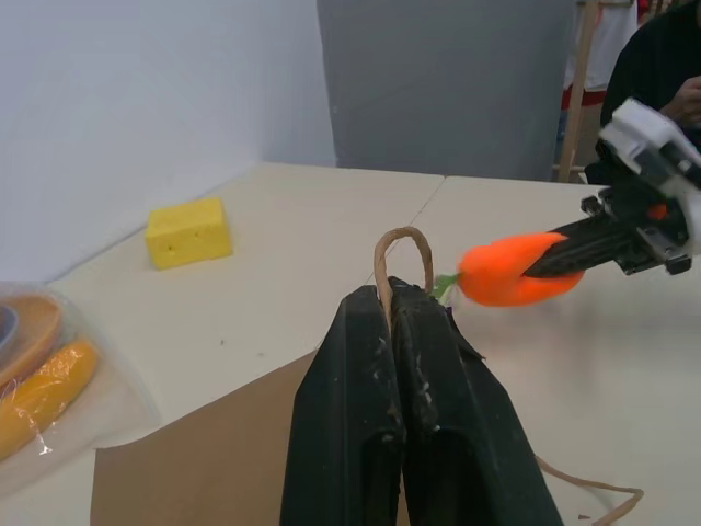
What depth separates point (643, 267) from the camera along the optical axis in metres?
0.278

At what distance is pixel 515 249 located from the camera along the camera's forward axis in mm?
284

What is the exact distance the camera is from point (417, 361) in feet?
0.212

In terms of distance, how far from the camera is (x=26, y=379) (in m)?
0.346

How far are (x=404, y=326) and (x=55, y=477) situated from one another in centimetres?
34.6

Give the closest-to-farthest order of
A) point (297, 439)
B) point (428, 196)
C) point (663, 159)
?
point (297, 439), point (663, 159), point (428, 196)

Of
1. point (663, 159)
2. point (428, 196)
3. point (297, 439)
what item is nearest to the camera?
point (297, 439)

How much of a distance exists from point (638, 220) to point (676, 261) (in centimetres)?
3.3

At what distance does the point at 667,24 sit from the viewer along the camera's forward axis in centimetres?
88.5

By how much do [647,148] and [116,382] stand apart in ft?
1.439

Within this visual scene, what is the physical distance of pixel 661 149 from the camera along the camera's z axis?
9.17 inches

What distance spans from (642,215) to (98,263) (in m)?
0.636

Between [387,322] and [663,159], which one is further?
[663,159]

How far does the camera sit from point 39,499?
0.292 meters

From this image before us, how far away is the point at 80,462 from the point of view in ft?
1.018

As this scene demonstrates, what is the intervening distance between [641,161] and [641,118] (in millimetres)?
24

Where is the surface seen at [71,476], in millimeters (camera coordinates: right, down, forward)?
(-195, 149, 303)

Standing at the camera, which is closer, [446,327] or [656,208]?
[446,327]

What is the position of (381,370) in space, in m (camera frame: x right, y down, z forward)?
(0.005, 0.015, 0.063)

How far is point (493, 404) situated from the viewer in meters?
0.061

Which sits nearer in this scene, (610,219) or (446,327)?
(446,327)

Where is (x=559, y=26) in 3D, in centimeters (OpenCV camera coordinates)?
(43.6, -49.3, 86.9)

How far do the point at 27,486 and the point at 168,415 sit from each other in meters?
0.098
